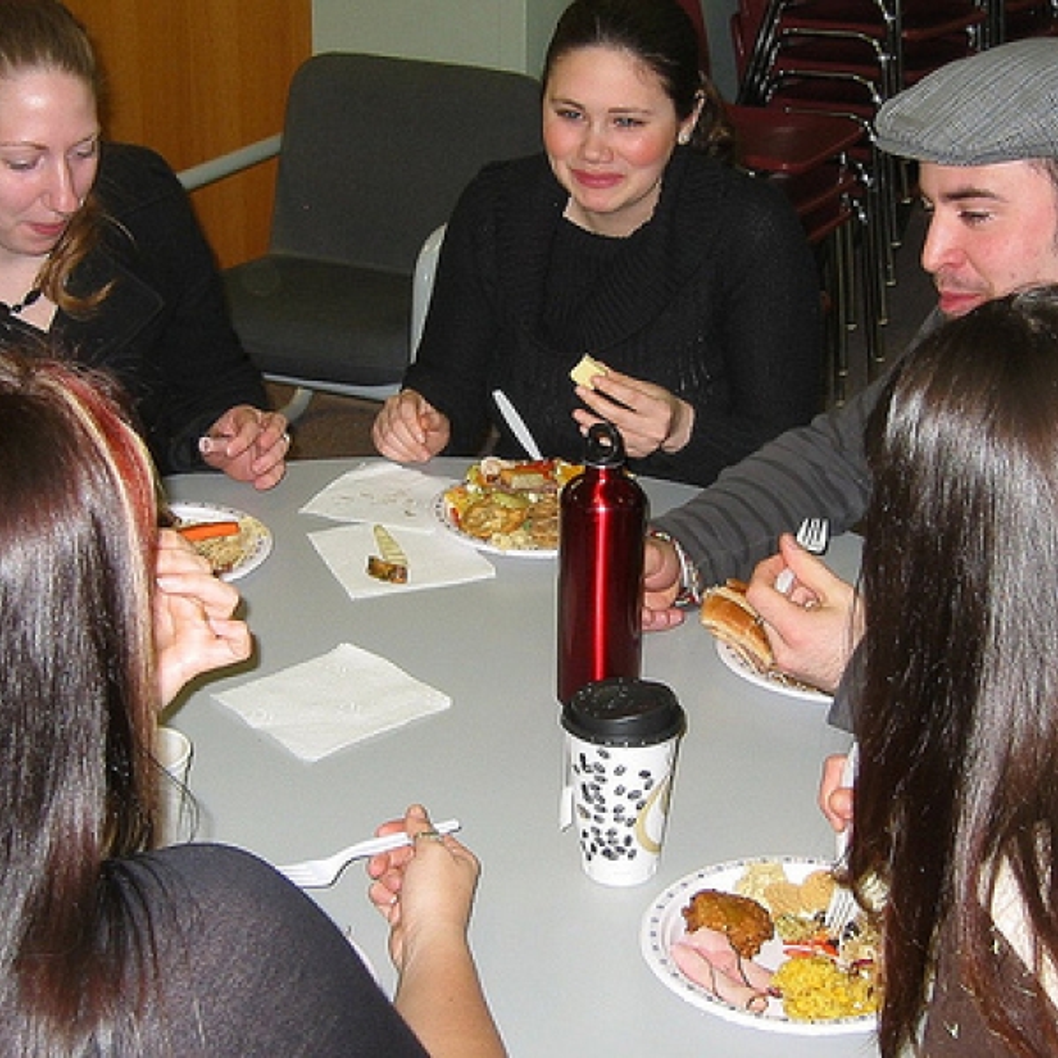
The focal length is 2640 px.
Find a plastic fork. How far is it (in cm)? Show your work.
Pixel: (841, 893)
Edges: (838, 935), (854, 743)
Size in the image = √((854 − 838)² + (935 − 743)²) = 193 px
True size ≈ 14.2 cm
Depth = focal length × true size ÷ size in the image = 2640 × 14.2 ÷ 193 = 194.2 cm
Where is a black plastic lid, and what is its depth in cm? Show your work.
Pixel: (625, 713)
Edges: (563, 711), (685, 713)
Size in the image = √((685 − 563)² + (713 − 711)²) = 122 px
True size ≈ 9.1 cm
Depth = focal length × true size ÷ size in the image = 2640 × 9.1 ÷ 122 = 196.9 cm
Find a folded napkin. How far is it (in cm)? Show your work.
Pixel: (332, 700)
Edges: (223, 704), (447, 695)
Size in the image = √((447 − 223)² + (704 − 695)²) = 224 px
True size ≈ 19.1 cm
Depth = focal length × true size ÷ size in the image = 2640 × 19.1 ÷ 224 = 225.1 cm
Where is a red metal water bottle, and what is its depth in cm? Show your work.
Pixel: (602, 568)
Edges: (591, 681), (609, 424)
Size in the image = √((609 − 591)² + (681 − 424)²) = 258 px
True size ≈ 21.6 cm
Depth = focal length × true size ÷ size in the image = 2640 × 21.6 ÷ 258 = 221.0 cm
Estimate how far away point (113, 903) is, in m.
1.599
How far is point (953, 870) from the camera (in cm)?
171.4
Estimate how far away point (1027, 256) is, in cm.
245.3
